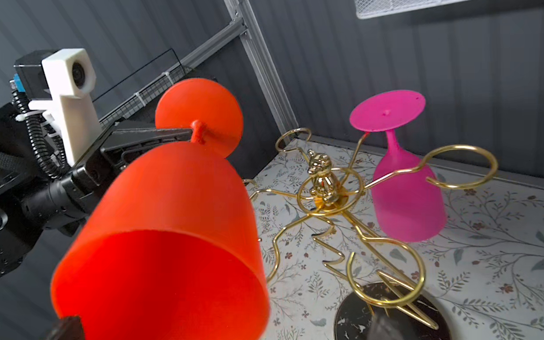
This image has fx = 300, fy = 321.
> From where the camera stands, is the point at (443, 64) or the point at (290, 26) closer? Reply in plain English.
Looks like the point at (443, 64).
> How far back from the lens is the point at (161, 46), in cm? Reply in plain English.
Roughly 71 cm.
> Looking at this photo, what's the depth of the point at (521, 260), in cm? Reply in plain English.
The point at (521, 260) sits about 50 cm away.
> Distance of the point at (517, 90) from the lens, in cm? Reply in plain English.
Approximately 54 cm.
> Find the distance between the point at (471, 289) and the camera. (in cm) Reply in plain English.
Close to 49 cm.
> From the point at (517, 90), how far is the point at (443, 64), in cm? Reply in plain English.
About 11 cm apart.
